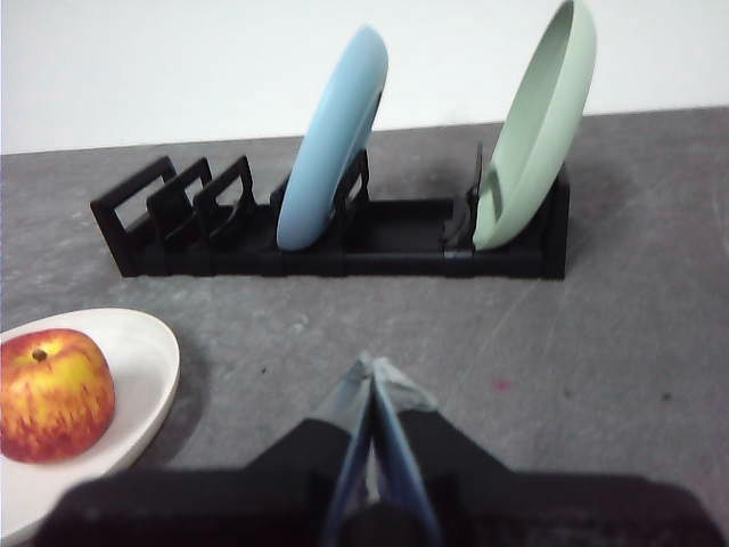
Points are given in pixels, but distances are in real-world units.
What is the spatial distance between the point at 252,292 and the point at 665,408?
0.313m

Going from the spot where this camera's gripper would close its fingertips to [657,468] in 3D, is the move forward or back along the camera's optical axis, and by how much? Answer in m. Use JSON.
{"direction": "forward", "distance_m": 0.122}

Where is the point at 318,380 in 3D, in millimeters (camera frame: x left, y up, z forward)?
(37, -72, 341)

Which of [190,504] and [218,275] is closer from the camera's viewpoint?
[190,504]

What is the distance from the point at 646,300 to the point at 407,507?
334 millimetres

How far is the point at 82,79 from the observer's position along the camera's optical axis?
0.805m

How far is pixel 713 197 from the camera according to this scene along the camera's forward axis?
1.538ft

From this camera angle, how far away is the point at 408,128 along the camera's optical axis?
2.473ft

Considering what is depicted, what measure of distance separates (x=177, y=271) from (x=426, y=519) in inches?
17.63

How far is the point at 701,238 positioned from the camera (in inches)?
16.39

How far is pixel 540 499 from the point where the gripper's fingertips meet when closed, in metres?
0.081

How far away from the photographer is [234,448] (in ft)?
0.990

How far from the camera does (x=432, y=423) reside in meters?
0.095

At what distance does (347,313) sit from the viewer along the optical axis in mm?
398

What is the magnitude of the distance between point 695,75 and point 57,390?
752 mm

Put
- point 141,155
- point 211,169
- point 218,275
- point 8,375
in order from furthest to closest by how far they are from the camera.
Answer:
point 141,155, point 211,169, point 218,275, point 8,375

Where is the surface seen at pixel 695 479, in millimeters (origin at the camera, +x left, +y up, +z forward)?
(-155, -100, 248)

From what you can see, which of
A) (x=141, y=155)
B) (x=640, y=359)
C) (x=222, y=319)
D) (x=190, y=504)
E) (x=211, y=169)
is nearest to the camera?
(x=190, y=504)

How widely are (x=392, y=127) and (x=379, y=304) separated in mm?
430

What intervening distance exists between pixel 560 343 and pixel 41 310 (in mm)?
436

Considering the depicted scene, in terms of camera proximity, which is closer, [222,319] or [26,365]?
[26,365]

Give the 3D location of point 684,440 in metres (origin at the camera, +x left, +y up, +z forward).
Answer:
(-0.160, -0.087, 0.267)

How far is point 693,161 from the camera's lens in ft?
1.758

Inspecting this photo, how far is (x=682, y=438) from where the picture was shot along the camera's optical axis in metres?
0.268

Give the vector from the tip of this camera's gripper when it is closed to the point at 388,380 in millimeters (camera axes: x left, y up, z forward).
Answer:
(-4, 1, -18)

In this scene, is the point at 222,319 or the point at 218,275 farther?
the point at 218,275

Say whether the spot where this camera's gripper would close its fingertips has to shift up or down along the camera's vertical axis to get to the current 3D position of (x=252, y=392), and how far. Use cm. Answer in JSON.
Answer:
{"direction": "down", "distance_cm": 5.4}
